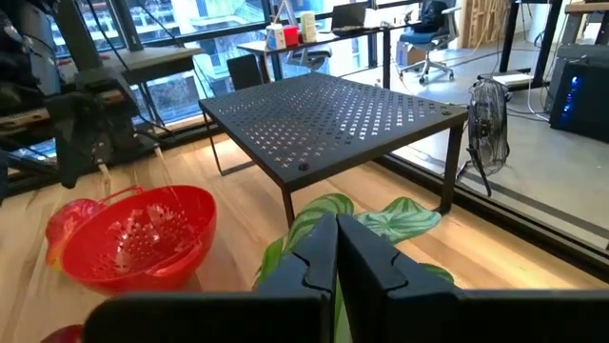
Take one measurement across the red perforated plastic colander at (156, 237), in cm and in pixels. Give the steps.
True size ≈ 14.6 cm
Endpoints: (65, 244), (213, 234)
Apparent size = √((213 − 65)² + (244 − 234)²) = 148 px
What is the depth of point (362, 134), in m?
0.29
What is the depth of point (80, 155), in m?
0.28
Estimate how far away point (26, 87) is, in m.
0.27
